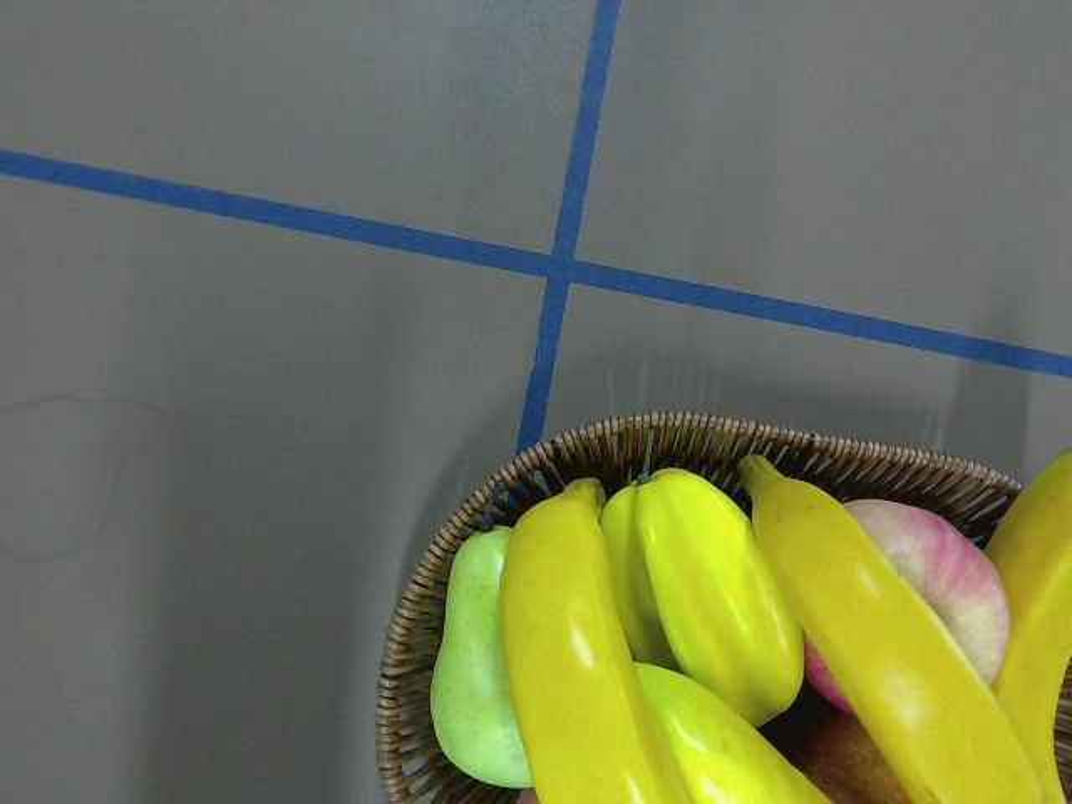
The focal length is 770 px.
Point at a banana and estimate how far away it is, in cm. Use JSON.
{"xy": [935, 721], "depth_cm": 21.7}
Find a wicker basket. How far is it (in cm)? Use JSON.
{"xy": [620, 448], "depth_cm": 31.1}
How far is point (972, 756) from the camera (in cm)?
21.2
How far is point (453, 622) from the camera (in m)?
0.28
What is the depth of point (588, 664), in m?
0.23
